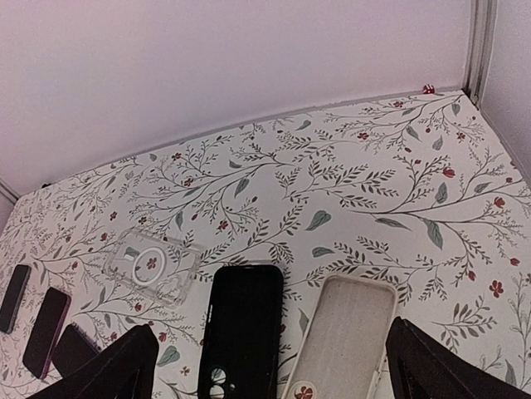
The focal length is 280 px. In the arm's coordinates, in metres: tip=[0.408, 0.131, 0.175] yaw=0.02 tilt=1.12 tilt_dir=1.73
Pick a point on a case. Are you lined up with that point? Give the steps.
Case: at (158, 266)
Where the gripper would land, going straight down: (323, 365)
Gap right in the image ≈ -0.194 m
Gap up in the image ≈ 0.123 m
Image right, in the arm's axes = (cos(yaw), sin(yaw)) = (cos(0.02), sin(0.02)) = (1.000, 0.020)
Image up, in the arm's axes = (-sin(yaw), cos(yaw)) = (-0.020, 1.000)
Move = gap right × image right + gap up × image up = -0.194 × (1.000, 0.020) + 0.123 × (-0.020, 1.000) = (-0.196, 0.119) m
Goal = tip + move = (0.408, 0.131) + (-0.196, 0.119) = (0.212, 0.250) m
Length of the move = √((-0.196)² + 0.119²) = 0.229 m
Lined up (within 0.02 m)? 0.229 ≥ 0.02, so no
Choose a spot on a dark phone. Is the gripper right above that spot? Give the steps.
Dark phone: at (75, 351)
Where the gripper would land, going straight down: (323, 365)
Gap right in the image ≈ -0.316 m
Gap up in the image ≈ -0.003 m
Image right, in the arm's axes = (cos(yaw), sin(yaw)) = (cos(0.02), sin(0.02)) = (1.000, 0.020)
Image up, in the arm's axes = (-sin(yaw), cos(yaw)) = (-0.020, 1.000)
Move = gap right × image right + gap up × image up = -0.316 × (1.000, 0.020) + (-0.003) × (-0.020, 1.000) = (-0.316, -0.009) m
Goal = tip + move = (0.408, 0.131) + (-0.316, -0.009) = (0.092, 0.122) m
Length of the move = √((-0.316)² + (-0.009)²) = 0.316 m
Lined up (within 0.02 m)? 0.316 ≥ 0.02, so no
